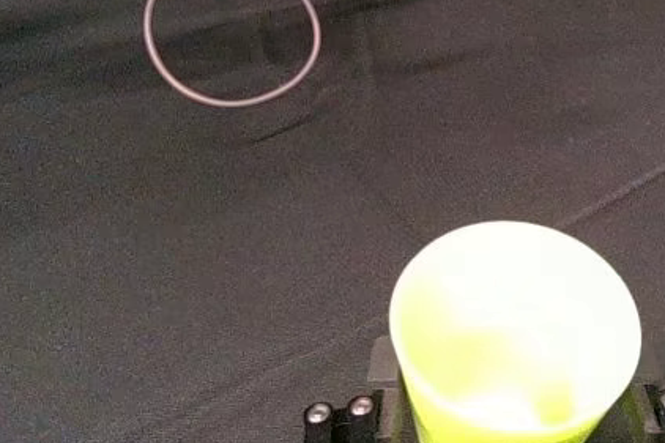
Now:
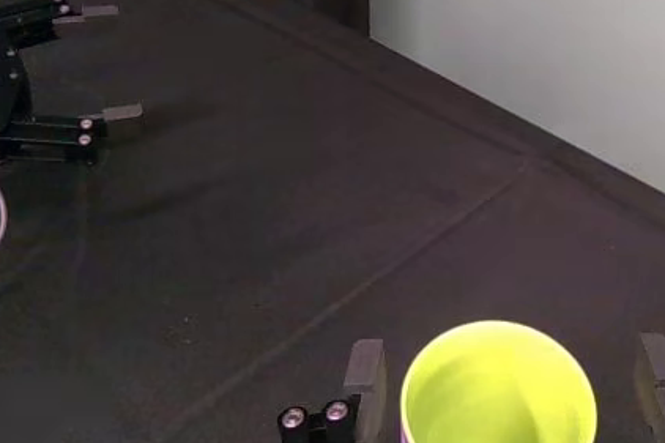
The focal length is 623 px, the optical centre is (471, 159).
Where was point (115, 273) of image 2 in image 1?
[404, 118]
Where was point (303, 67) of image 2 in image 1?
out of view
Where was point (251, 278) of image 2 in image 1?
[543, 140]
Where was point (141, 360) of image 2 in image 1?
[440, 200]
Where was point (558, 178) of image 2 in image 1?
out of view
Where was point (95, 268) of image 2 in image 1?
[384, 111]
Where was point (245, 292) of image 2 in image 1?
[538, 152]
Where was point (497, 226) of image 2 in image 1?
out of view
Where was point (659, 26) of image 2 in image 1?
out of view
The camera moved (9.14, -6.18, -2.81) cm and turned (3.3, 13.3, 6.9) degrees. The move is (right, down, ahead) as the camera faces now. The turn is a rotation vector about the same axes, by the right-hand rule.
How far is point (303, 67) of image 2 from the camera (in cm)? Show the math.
In image 1: out of view, so can't triangulate
Depth ≈ 57.3 cm
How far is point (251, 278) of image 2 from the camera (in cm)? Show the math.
In image 1: (543, 140)
Lens distortion: small
Without the rotation = (543, 140) rotated by (-3.3, -13.3, -6.9) degrees = (397, 176)
Disparity in x = 397 − 251 = 146 px
Pixels from centre = 397 − 471 = -74 px
Depth = (focal length × move right − pixels from centre × move ahead) / disparity = (623 × 9.14 − (-74) × (-2.81)) / 146 = (5694.22 − 207.94) / 146 = 5486.28 / 146 = 37.6 cm
